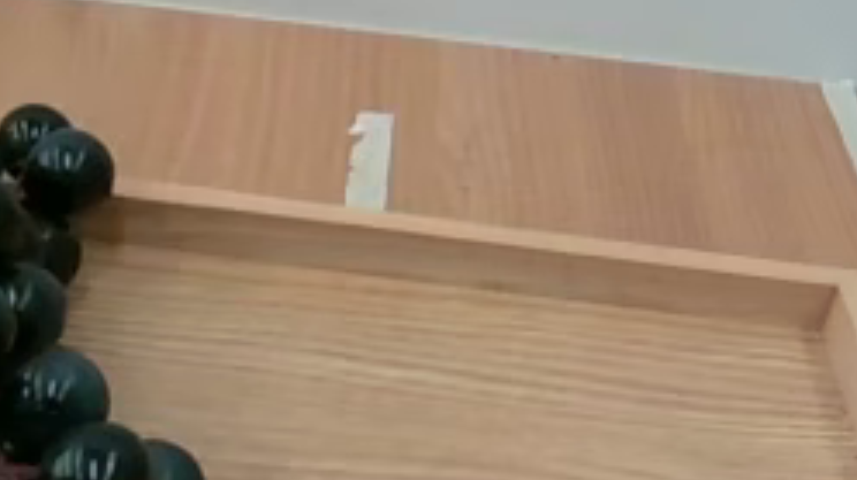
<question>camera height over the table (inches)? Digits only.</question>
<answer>9</answer>
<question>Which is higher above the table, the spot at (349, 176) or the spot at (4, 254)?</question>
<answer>spot at (4, 254)</answer>
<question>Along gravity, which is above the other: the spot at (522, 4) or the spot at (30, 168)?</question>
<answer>spot at (30, 168)</answer>
